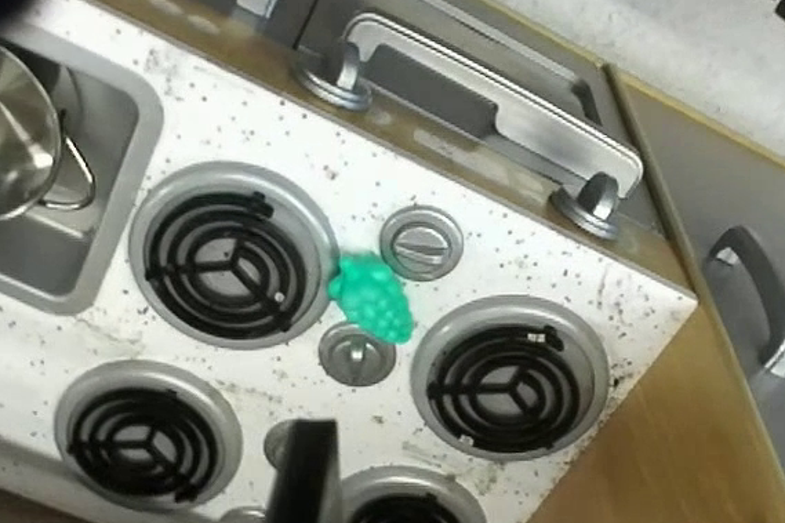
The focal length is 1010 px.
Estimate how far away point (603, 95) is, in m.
0.99
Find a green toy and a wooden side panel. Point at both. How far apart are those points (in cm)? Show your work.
Green toy: at (373, 298), depth: about 62.5 cm
Wooden side panel: at (647, 471), depth: about 64.0 cm
Difference across the image: about 20.4 cm
Depth difference = 64.0 - 62.5 = 1.5 cm
Total distance = sqrt(difference across the image^2 + depth difference^2) = sqrt(20.4^2 + 1.5^2) = 20.5 cm
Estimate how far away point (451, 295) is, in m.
0.66
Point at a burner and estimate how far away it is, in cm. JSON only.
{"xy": [231, 271], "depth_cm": 65.4}
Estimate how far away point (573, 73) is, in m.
0.94
